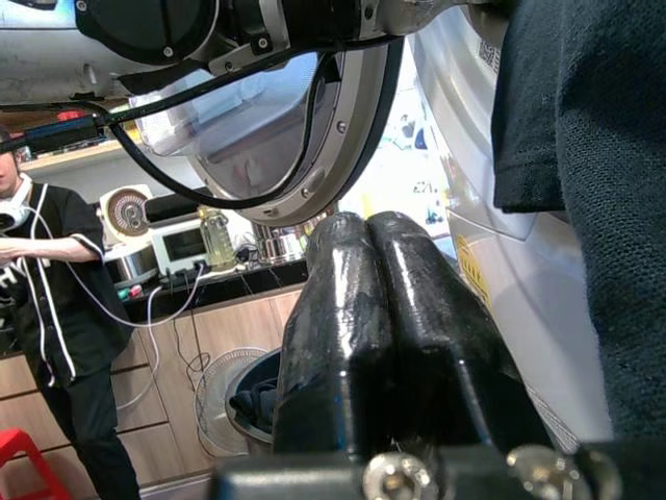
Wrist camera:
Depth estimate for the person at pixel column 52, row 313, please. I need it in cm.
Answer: I'd say 106.4 cm.
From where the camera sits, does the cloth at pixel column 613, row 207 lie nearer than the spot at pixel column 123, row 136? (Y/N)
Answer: Y.
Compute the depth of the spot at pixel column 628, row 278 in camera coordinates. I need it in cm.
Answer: Maybe 8.7 cm.
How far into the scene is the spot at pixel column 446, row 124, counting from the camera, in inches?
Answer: The camera is 12.3 in from the spot at pixel column 446, row 124.
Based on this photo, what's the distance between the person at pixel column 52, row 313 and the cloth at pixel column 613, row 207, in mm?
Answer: Best guess: 1270 mm.
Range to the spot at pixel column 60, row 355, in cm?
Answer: I'd say 107.6 cm.
